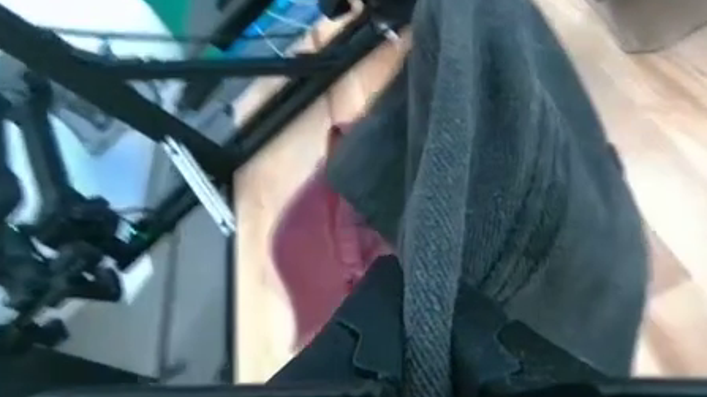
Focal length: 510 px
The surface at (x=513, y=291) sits 0.127 meters from the camera.
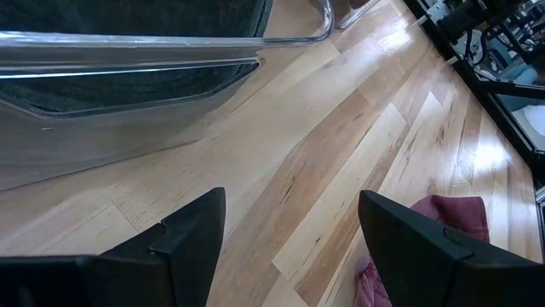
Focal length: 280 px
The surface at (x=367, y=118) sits 0.304 meters from the camera.
